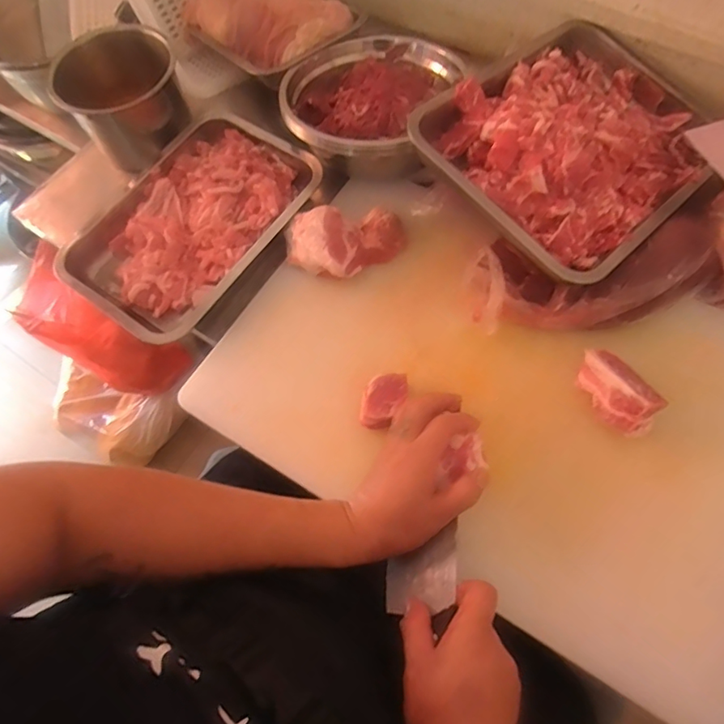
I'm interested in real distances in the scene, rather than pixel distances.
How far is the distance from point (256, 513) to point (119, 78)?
25.63 inches

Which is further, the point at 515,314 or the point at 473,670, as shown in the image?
the point at 515,314

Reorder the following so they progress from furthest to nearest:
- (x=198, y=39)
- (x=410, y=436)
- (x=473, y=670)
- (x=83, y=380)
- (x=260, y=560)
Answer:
1. (x=83, y=380)
2. (x=198, y=39)
3. (x=410, y=436)
4. (x=260, y=560)
5. (x=473, y=670)

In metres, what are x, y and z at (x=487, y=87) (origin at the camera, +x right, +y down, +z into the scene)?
(0.148, -0.325, 0.606)

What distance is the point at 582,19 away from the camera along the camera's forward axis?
66.4cm

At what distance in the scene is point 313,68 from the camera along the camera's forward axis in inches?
26.61

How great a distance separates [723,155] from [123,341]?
111.8 cm

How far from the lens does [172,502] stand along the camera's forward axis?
37.5 cm

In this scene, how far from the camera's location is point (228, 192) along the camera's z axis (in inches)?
25.52

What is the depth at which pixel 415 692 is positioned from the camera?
0.357 meters

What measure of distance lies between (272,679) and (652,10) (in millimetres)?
804

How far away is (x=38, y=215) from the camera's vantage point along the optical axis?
700mm

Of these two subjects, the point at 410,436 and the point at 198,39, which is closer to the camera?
the point at 410,436

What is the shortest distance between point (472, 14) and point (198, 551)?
0.803 m

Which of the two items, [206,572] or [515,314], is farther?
[515,314]

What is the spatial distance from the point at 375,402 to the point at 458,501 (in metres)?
0.129

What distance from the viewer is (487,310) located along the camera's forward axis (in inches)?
21.50

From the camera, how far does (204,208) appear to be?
2.099 ft

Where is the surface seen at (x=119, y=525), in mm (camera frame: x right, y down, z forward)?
(-164, 110, 346)

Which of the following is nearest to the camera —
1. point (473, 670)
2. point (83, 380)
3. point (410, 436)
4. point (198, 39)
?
point (473, 670)

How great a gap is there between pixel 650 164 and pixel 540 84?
16.2 centimetres

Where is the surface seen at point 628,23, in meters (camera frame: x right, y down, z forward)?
(0.333, -0.424, 0.642)

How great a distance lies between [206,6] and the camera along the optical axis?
741mm
